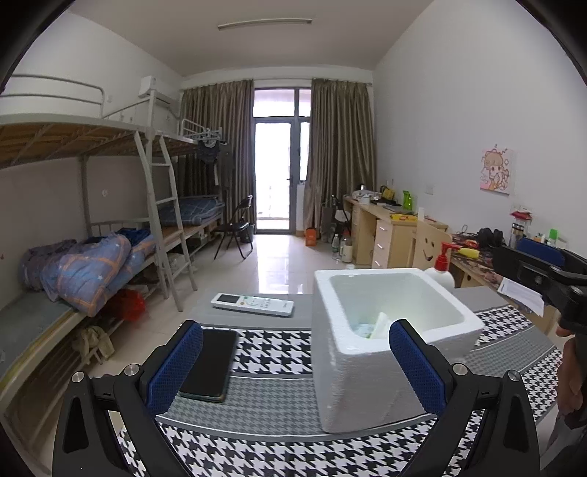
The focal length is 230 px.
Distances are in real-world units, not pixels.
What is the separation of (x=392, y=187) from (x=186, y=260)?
2.70 metres

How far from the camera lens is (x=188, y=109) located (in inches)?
119.71

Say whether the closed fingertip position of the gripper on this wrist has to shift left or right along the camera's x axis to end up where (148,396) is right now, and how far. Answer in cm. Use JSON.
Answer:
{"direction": "left", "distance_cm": 5.0}

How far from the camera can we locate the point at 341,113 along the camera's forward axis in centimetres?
311.6

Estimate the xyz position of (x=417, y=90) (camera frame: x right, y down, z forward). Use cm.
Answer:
(135.6, -183.2, 173.2)

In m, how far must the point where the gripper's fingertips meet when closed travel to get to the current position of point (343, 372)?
0.09

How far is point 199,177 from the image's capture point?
3454 mm

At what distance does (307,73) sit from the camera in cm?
290.6

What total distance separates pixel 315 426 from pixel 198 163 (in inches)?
157.12

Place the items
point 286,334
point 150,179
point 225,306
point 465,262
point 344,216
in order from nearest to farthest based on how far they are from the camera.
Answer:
1. point 286,334
2. point 225,306
3. point 465,262
4. point 150,179
5. point 344,216

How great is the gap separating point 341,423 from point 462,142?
6.527ft

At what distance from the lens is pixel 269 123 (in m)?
3.36

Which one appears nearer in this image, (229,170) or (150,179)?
(150,179)

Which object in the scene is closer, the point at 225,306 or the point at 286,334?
the point at 286,334

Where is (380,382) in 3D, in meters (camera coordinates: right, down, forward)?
(0.082, 0.122, 0.182)

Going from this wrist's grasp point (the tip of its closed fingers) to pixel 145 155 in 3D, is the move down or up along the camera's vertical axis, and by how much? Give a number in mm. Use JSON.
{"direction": "up", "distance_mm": 766}

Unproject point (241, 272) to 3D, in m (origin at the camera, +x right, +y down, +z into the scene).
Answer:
(-0.588, 0.183, 2.434)

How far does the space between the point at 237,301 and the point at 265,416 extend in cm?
29.2

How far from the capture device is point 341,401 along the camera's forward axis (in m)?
0.19

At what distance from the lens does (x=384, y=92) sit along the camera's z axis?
258.0 cm

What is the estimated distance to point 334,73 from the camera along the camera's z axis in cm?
289.7

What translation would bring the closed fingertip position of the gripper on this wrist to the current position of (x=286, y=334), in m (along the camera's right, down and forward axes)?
(-0.017, 0.120, 0.299)

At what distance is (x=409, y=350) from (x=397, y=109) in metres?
3.25

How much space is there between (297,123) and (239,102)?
1058mm

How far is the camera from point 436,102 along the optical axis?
1461mm

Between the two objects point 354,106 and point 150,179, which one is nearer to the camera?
point 150,179

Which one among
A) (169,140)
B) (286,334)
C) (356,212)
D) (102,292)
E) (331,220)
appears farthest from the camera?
(331,220)
